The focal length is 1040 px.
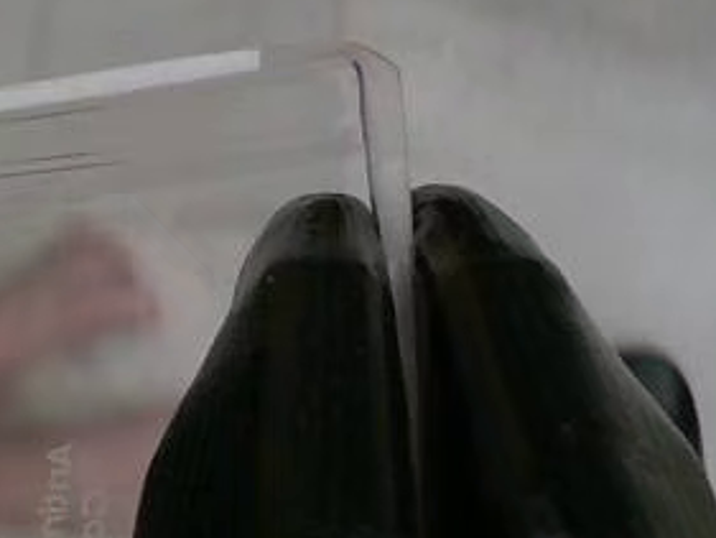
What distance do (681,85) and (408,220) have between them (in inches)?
24.34

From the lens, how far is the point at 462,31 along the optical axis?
683 mm

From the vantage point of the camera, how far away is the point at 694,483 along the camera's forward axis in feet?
0.22

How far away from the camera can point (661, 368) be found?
0.66 meters

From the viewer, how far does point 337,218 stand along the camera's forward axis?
85mm

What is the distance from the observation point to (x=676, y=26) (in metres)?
0.67

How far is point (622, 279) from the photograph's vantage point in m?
0.67

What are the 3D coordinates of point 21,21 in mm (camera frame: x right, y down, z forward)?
(-256, -187, 755)

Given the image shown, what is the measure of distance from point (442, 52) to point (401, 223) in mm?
605

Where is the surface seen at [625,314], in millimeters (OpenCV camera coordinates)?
(167, 27, 664)

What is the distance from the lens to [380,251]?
3.38 inches

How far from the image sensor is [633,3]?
2.195 ft

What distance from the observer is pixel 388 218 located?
0.10 metres

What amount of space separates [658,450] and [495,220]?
26mm

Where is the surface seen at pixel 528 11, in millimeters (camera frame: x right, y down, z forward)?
(113, -172, 678)
